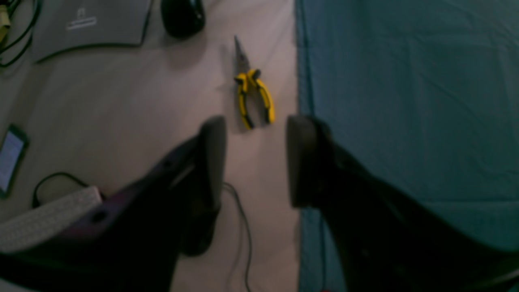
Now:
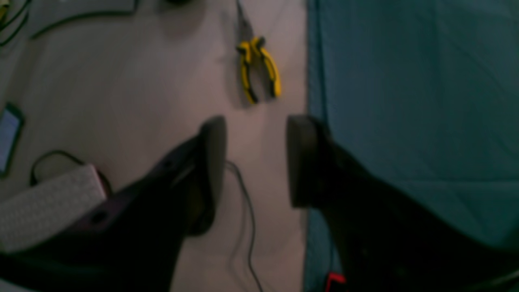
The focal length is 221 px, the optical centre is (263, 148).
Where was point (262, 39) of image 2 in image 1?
[257, 71]
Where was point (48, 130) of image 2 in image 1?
[52, 153]
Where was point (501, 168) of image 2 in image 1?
[474, 187]
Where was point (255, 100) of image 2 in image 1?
[251, 126]
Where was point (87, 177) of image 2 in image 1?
[90, 198]
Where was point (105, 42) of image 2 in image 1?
[111, 71]
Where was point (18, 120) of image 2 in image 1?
[21, 142]
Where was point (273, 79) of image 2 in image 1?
[268, 107]
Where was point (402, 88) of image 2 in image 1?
[383, 116]
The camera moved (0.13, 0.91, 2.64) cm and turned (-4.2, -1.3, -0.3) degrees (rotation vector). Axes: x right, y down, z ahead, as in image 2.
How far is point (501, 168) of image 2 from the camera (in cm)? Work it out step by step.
Same point in image 1: (474, 187)
Lens distortion: small
With the camera's turn undone = (474, 187) rotated by (4.2, 1.3, 0.3) degrees = (481, 172)
Shift in x = 481 - 501 = -20 px
Pixels from centre = 481 - 263 = 218 px
Depth = (focal length * move right - pixels from centre * move ahead) / shift = (221 * 0.13 - 218 * 2.64) / (-20) = (28.73 - 575.52) / (-20) = -546.79 / (-20) = 27.3 cm
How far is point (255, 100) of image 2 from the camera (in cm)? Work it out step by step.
Same point in image 1: (251, 126)
Lens distortion: small
With the camera's turn undone = (251, 126) rotated by (4.2, 1.3, 0.3) degrees = (256, 109)
Shift in y = 109 - 100 = 9 px, too small to triangulate
Depth by eye: about 32.7 cm
